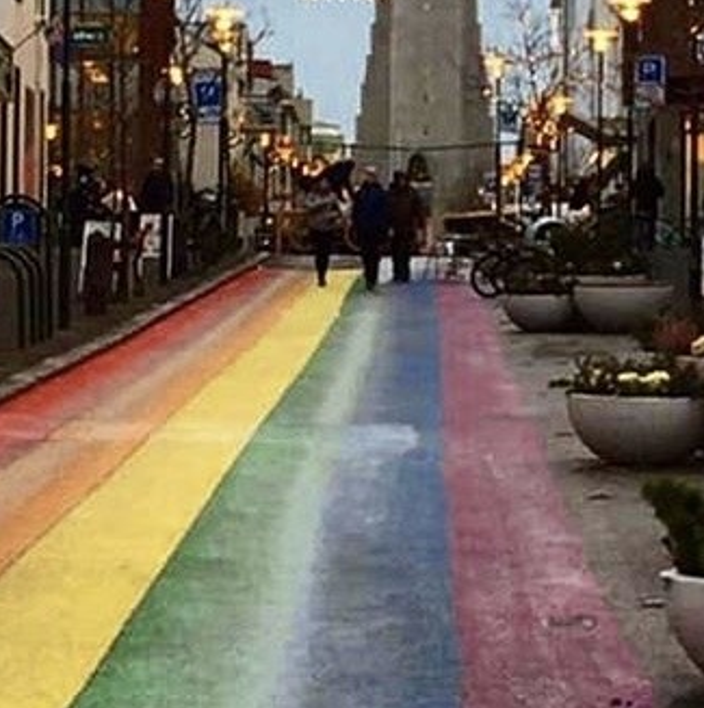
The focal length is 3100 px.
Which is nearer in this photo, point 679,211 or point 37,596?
point 37,596

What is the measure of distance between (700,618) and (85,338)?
838 inches

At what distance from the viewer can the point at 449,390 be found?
25350mm

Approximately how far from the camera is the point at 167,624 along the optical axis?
12524 mm

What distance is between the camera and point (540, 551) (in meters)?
14.7

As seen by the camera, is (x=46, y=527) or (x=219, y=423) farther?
(x=219, y=423)

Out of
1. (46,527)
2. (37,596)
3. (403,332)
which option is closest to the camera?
(37,596)

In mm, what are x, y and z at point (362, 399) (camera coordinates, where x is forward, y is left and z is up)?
(24469, -86, -357)

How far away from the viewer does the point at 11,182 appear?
232 ft

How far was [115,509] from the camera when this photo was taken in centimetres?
1650

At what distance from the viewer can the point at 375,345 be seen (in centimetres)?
3174

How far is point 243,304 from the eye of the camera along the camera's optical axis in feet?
132

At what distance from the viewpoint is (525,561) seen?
14.3 m

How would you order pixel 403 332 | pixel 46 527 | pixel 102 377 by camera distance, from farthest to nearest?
pixel 403 332 → pixel 102 377 → pixel 46 527

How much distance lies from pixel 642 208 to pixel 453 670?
41194 millimetres

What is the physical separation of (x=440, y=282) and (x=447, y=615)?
35542 mm

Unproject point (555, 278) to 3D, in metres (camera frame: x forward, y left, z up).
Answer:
(34.36, -2.26, 0.84)

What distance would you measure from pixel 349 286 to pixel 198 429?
80.1ft

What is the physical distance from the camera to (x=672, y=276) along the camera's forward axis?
40.6 meters

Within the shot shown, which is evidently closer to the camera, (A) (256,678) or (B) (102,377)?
(A) (256,678)

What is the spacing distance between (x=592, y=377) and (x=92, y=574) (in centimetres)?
541

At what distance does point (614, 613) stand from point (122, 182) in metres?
42.2

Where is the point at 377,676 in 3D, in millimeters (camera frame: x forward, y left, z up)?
(11220, -95, -1158)
